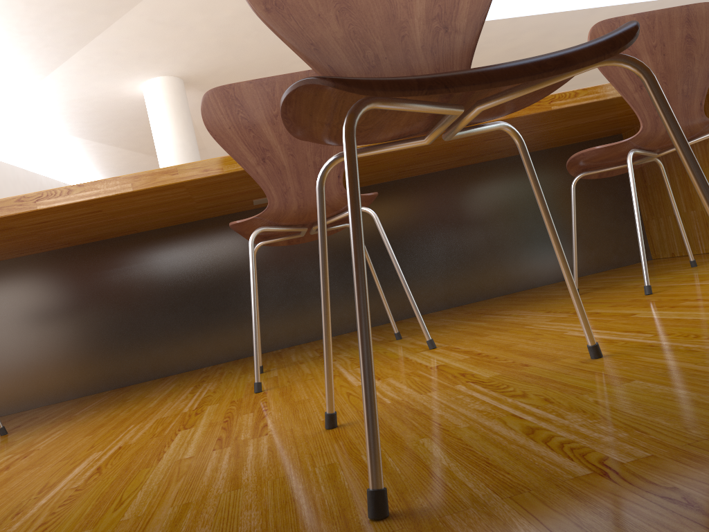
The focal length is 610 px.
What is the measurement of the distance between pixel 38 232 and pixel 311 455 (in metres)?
1.51

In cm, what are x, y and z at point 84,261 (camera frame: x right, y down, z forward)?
(-101, -2, 230)

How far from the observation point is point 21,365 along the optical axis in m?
2.25

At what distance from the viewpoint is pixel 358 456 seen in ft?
2.27

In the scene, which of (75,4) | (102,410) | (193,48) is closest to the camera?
(102,410)

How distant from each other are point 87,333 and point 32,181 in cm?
544

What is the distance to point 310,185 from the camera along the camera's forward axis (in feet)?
4.71

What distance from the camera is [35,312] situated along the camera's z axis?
227cm

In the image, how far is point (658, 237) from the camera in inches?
101

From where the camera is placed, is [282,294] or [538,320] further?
[282,294]

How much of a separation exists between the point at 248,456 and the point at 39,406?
1.79m

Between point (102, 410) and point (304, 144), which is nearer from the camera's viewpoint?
point (304, 144)

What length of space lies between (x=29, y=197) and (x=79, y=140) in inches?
260

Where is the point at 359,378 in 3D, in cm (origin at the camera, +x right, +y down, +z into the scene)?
(1, 23, 124)

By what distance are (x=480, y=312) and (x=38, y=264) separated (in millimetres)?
1616

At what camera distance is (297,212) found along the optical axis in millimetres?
1445

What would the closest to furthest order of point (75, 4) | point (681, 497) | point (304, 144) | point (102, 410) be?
point (681, 497)
point (304, 144)
point (102, 410)
point (75, 4)

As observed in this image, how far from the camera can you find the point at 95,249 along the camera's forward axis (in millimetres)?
2310

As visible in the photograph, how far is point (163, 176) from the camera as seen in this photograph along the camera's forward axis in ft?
5.42

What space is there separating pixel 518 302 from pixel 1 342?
1863 millimetres

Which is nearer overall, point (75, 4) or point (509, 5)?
point (75, 4)

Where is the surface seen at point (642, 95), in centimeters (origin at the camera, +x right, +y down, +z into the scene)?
(73, -43, 156)

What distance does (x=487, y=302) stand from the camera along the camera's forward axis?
2379 mm
